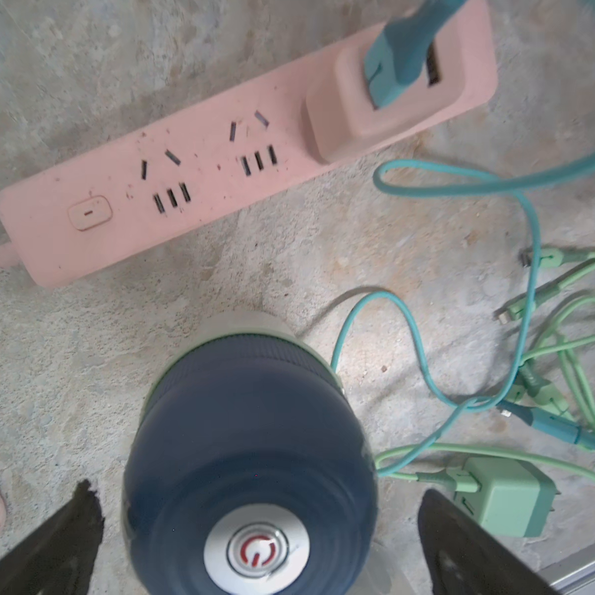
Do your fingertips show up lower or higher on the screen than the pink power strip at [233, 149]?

lower

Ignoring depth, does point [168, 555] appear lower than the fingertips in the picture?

yes

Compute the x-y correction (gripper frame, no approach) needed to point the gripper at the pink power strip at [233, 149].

left: 1.2 cm; up: 8.2 cm

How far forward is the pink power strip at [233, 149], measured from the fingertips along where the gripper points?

9.5 cm

